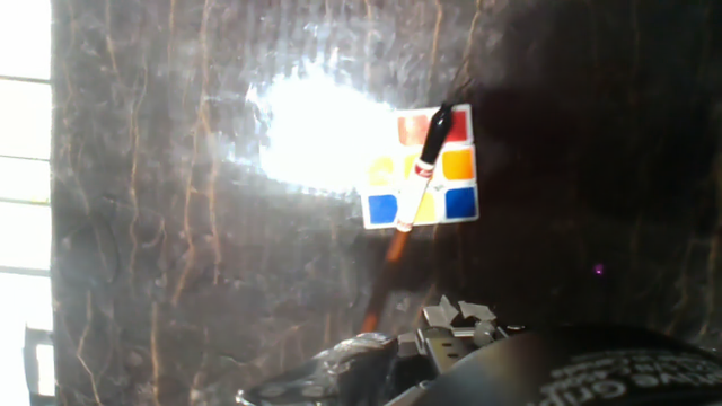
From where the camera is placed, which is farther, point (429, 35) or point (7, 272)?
point (7, 272)

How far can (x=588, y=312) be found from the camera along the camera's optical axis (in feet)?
1.006

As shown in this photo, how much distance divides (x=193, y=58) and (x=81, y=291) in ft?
0.519

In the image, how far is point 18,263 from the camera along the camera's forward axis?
1.030 ft

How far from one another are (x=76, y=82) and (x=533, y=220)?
275mm

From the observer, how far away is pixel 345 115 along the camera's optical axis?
0.292m

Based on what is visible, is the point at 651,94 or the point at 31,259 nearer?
the point at 651,94

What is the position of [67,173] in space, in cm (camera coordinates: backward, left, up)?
(-30.3, 17.8, 2.0)

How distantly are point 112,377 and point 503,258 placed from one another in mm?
254

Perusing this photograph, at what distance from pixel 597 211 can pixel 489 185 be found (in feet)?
0.211

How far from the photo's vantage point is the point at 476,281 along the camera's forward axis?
0.306m

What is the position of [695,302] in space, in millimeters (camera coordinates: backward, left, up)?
(-304, -194, -57)

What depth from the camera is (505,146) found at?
0.292 m

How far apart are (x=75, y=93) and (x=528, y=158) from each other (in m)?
0.263

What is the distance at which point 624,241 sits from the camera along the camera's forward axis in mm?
299

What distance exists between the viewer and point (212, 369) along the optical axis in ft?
1.049

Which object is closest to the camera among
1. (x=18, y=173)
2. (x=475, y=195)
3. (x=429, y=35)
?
(x=475, y=195)

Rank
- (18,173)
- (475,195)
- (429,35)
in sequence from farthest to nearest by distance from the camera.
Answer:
(18,173) → (429,35) → (475,195)

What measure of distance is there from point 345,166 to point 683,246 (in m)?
0.202

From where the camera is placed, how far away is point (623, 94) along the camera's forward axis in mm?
285

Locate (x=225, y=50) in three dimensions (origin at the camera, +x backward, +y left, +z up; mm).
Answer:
(-288, 81, 88)

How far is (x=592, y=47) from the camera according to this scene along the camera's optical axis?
11.09 inches

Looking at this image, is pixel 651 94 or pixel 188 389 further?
pixel 188 389
